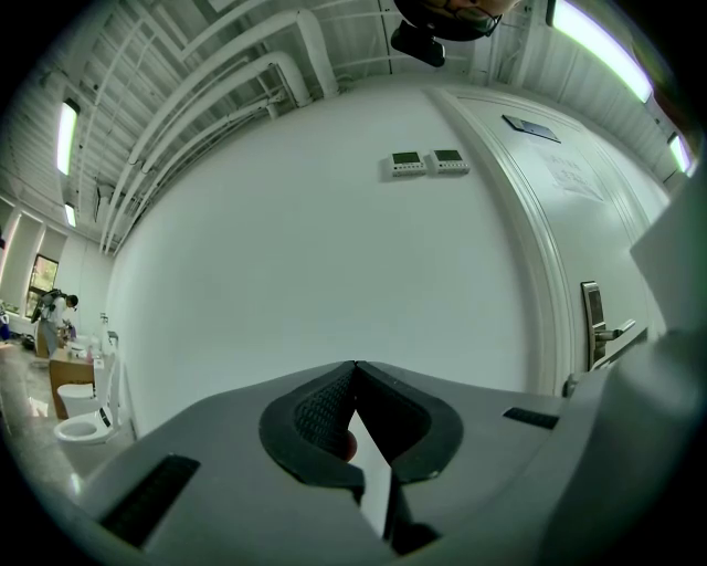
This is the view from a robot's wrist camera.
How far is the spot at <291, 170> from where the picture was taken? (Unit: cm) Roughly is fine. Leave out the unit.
46

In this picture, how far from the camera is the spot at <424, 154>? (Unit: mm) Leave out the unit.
362

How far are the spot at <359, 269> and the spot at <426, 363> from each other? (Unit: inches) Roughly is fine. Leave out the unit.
8

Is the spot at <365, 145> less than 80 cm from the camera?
yes

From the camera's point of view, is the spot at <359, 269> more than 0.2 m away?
yes

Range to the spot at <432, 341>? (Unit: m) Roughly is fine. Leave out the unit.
0.25

